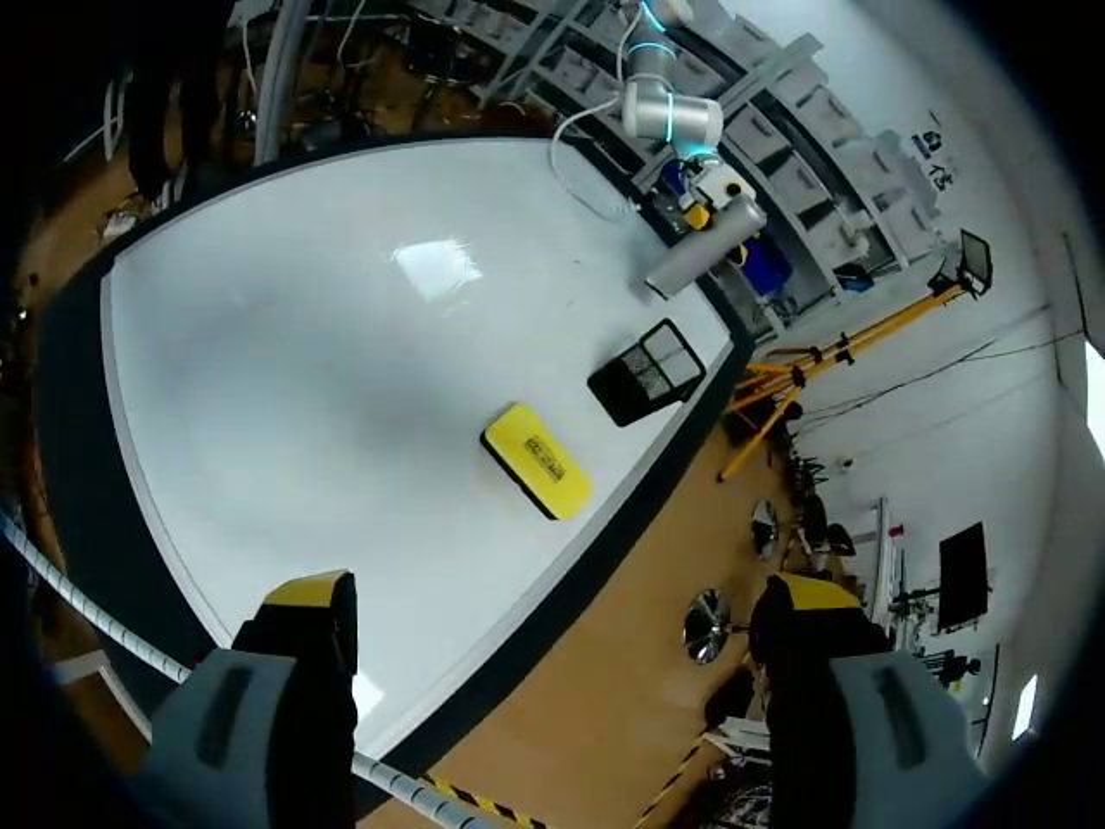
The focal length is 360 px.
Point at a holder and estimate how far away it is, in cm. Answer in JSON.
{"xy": [648, 370], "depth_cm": 35.9}
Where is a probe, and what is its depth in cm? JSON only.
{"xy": [707, 254], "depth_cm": 39.5}
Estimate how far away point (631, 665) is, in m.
1.175
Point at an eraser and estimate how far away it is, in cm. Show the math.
Position in the image: (537, 460)
Edge pixels: (497, 415), (581, 509)
Apparent span = √((581 − 497)² + (509 − 415)²) = 126 px
Actual span ≈ 11.5 cm
Distance from the camera = focal length × actual span ÷ apparent span = 360 × 11.5 ÷ 126 = 32.9 cm
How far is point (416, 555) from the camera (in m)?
0.263
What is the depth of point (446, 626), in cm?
25.4
